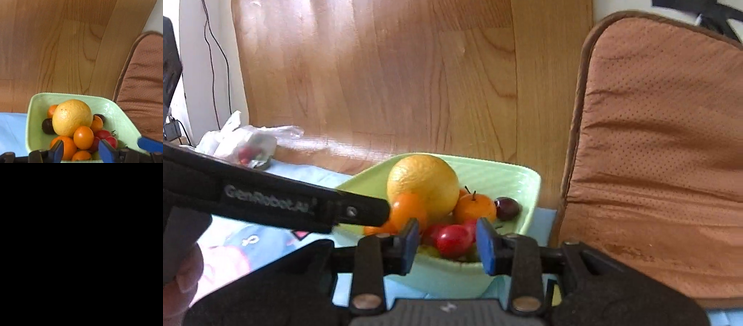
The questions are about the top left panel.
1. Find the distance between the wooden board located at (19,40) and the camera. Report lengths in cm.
26.6 cm.
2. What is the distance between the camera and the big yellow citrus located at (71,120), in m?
0.203 m.
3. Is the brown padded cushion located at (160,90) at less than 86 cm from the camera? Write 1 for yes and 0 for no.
1
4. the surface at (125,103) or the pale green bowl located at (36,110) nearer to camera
The pale green bowl located at (36,110).
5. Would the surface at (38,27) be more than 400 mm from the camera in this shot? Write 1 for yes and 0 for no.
0
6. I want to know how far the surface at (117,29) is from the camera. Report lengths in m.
0.298 m.
